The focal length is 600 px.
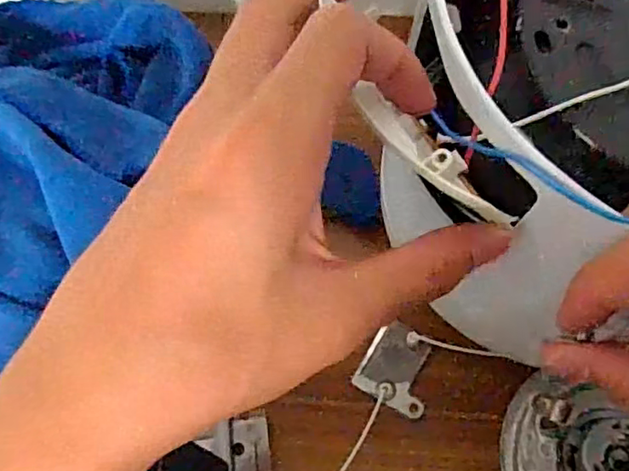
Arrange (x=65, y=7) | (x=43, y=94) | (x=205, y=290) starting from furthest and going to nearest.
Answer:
(x=65, y=7) → (x=43, y=94) → (x=205, y=290)

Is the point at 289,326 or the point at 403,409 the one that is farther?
the point at 403,409

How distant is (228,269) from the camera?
155mm

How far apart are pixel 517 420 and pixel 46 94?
33.5 centimetres

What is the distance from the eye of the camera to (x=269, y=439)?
0.332m

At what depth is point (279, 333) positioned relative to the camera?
0.166 meters

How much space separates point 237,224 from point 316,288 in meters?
0.031

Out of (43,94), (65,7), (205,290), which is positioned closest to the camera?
(205,290)

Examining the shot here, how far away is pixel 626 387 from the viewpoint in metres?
0.170

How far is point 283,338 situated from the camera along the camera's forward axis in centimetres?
16.8

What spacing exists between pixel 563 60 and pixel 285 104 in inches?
4.65

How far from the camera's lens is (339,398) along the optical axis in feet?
1.118

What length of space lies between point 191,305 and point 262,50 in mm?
78

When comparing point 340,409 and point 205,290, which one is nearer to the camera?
point 205,290

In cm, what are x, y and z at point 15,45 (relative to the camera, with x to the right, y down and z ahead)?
(-18.8, -12.0, 38.8)

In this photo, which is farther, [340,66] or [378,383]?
[378,383]

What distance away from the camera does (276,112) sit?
15.4cm

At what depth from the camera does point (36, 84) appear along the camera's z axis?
14.72 inches

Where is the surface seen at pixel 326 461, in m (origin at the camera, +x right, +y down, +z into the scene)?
(0.007, 0.124, 0.326)

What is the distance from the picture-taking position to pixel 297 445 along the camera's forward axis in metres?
0.330

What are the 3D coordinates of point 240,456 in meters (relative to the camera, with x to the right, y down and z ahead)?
(-0.041, 0.122, 0.330)

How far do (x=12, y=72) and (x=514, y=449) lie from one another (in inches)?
14.49
